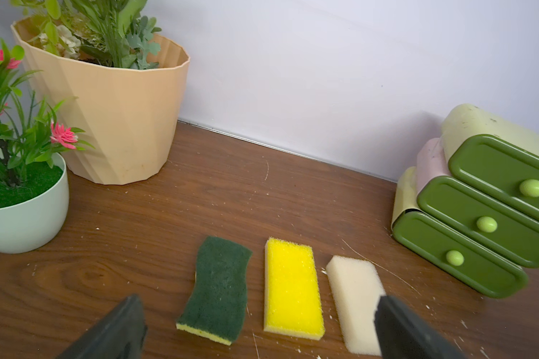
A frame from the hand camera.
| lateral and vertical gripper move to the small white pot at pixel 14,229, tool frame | left 241 mm, then down 76 mm |
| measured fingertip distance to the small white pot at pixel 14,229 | 281 mm |
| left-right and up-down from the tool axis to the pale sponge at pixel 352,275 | right 135 mm, then down 203 mm |
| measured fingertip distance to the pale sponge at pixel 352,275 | 300 mm |
